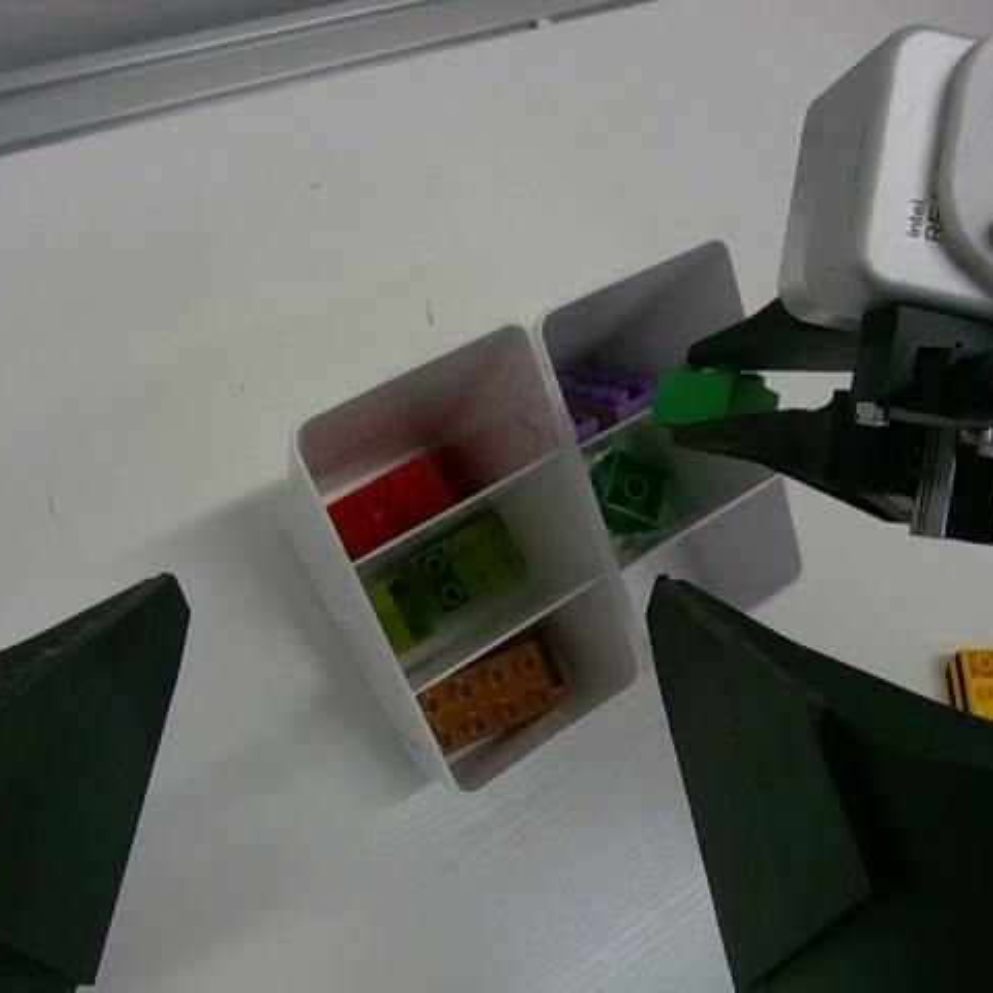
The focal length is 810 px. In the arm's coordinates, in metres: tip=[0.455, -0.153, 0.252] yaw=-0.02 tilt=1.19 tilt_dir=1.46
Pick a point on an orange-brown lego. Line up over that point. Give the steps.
Orange-brown lego: at (509, 687)
Going straight down, the gripper lands at: (318, 695)
Gap right in the picture ≈ 0.084 m
Gap up in the picture ≈ 0.002 m
Picture right, in the arm's axes = (cos(yaw), sin(yaw)) = (cos(-0.02), sin(-0.02)) = (1.000, -0.020)
Picture up, in the arm's axes = (-sin(yaw), cos(yaw)) = (0.020, 1.000)
Move = gap right × picture right + gap up × picture up = 0.084 × (1.000, -0.020) + 0.002 × (0.020, 1.000) = (0.084, 0.000) m
New position = tip + move = (0.455, -0.153) + (0.084, 0.000) = (0.539, -0.153) m
Length of the move = √(0.084² + 0.000²) = 0.084 m
Lined up before the move (within 0.02 m)? 0.084 ≥ 0.02, so no
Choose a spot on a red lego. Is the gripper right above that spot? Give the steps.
Red lego: at (431, 485)
Going straight down, the gripper lands at: (318, 695)
Gap right in the picture ≈ 0.043 m
Gap up in the picture ≈ 0.088 m
Picture right, in the arm's axes = (cos(yaw), sin(yaw)) = (cos(-0.02), sin(-0.02)) = (1.000, -0.020)
Picture up, in the arm's axes = (-sin(yaw), cos(yaw)) = (0.020, 1.000)
Move = gap right × picture right + gap up × picture up = 0.043 × (1.000, -0.020) + 0.088 × (0.020, 1.000) = (0.045, 0.087) m
New position = tip + move = (0.455, -0.153) + (0.045, 0.087) = (0.500, -0.066) m
Length of the move = √(0.045² + 0.087²) = 0.098 m
Lined up (within 0.02 m)? 0.098 ≥ 0.02, so no
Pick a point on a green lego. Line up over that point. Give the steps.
Green lego: at (694, 394)
Going straight down, the gripper lands at: (318, 695)
Gap right in the picture ≈ 0.114 m
Gap up in the picture ≈ 0.091 m
Picture right, in the arm's axes = (cos(yaw), sin(yaw)) = (cos(-0.02), sin(-0.02)) = (1.000, -0.020)
Picture up, in the arm's axes = (-sin(yaw), cos(yaw)) = (0.020, 1.000)
Move = gap right × picture right + gap up × picture up = 0.114 × (1.000, -0.020) + 0.091 × (0.020, 1.000) = (0.116, 0.089) m
New position = tip + move = (0.455, -0.153) + (0.116, 0.089) = (0.571, -0.064) m
Length of the move = √(0.116² + 0.089²) = 0.146 m
Lined up before the move (within 0.02 m)? 0.146 ≥ 0.02, so no
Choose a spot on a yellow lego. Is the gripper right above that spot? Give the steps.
Yellow lego: at (983, 687)
Going straight down, the gripper lands at: (318, 695)
Gap right in the picture ≈ 0.355 m
Gap up in the picture ≈ 0.005 m
Picture right, in the arm's axes = (cos(yaw), sin(yaw)) = (cos(-0.02), sin(-0.02)) = (1.000, -0.020)
Picture up, in the arm's axes = (-sin(yaw), cos(yaw)) = (0.020, 1.000)
Move = gap right × picture right + gap up × picture up = 0.355 × (1.000, -0.020) + 0.005 × (0.020, 1.000) = (0.355, -0.002) m
New position = tip + move = (0.455, -0.153) + (0.355, -0.002) = (0.810, -0.155) m
Length of the move = √(0.355² + (-0.002)²) = 0.355 m
Lined up (within 0.02 m)? 0.355 ≥ 0.02, so no
